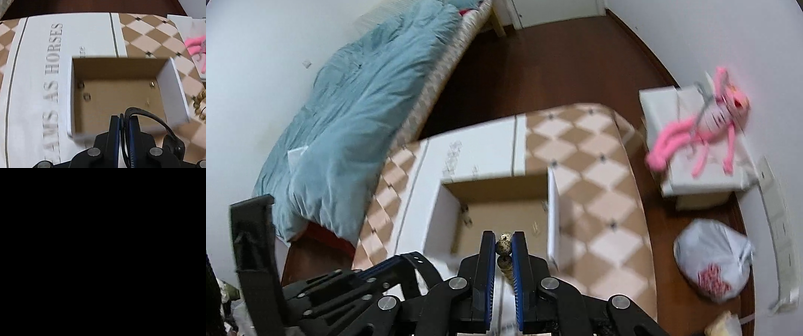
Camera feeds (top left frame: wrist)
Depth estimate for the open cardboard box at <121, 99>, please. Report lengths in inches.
11.6 in from the camera.
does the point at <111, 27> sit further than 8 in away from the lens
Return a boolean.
True
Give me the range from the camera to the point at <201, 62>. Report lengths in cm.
69.8 cm or so.
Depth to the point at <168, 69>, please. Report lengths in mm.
Maybe 272 mm.
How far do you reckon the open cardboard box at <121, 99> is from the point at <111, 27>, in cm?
Somewhere around 18.6 cm.
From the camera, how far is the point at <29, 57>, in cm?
31.7 cm from the camera.
